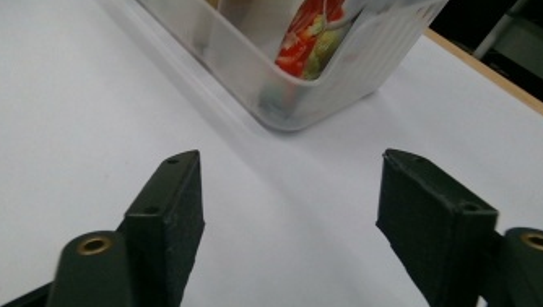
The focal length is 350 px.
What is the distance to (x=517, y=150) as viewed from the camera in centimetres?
29.9

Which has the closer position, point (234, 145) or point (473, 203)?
point (473, 203)

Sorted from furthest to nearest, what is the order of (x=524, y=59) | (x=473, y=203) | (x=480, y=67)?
(x=524, y=59)
(x=480, y=67)
(x=473, y=203)

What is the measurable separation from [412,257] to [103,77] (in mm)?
219

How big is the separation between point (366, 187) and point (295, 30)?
0.11 m

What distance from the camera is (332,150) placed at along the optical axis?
0.24m

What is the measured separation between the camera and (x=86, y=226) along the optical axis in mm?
166

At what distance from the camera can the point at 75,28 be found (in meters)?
0.25

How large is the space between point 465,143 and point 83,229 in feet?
0.91

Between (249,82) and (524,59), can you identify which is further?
(524,59)

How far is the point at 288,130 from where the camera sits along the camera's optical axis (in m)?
0.24

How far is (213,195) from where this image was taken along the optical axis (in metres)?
0.20

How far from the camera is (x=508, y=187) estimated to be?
0.27 meters

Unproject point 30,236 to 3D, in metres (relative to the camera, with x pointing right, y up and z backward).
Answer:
(-0.110, -0.038, -0.157)

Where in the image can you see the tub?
[340,52]

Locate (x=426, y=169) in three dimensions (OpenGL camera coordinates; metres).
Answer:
(0.038, -0.004, -0.088)

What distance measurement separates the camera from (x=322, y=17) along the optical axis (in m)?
0.20

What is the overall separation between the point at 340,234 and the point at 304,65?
97 millimetres
